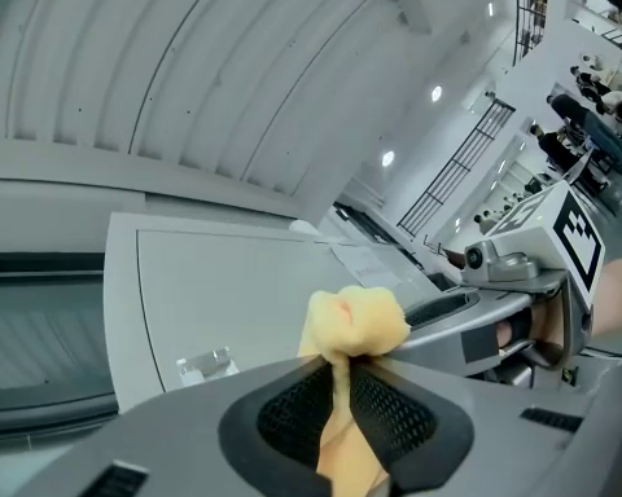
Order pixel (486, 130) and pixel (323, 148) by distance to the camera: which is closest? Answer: Of pixel (486, 130) and pixel (323, 148), the one in front from the camera's view is pixel (323, 148).
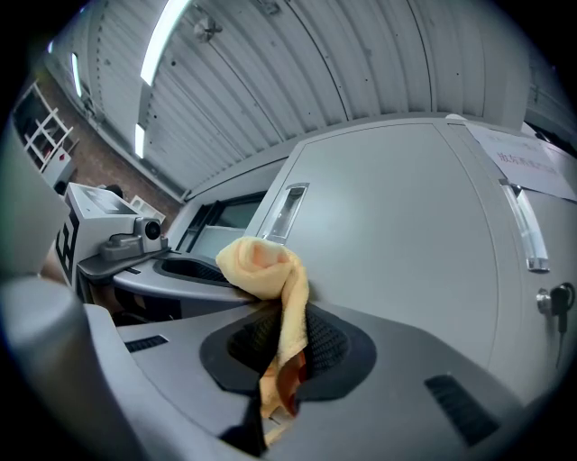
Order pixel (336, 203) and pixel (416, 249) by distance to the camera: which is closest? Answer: Of pixel (336, 203) and pixel (416, 249), the one in front from the camera's view is pixel (416, 249).
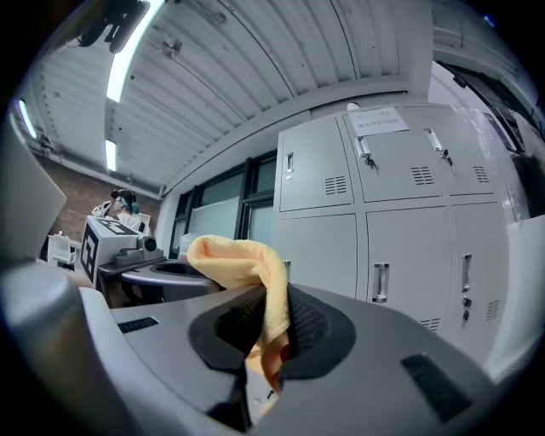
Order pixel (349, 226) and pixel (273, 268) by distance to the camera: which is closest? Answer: Of pixel (349, 226) and pixel (273, 268), the one in front from the camera's view is pixel (273, 268).
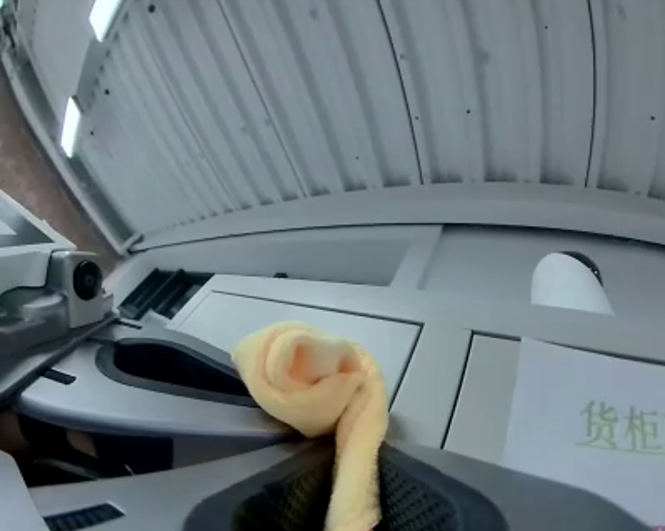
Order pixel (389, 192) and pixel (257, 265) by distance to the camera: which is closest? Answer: Of pixel (389, 192) and pixel (257, 265), the one in front from the camera's view is pixel (389, 192).
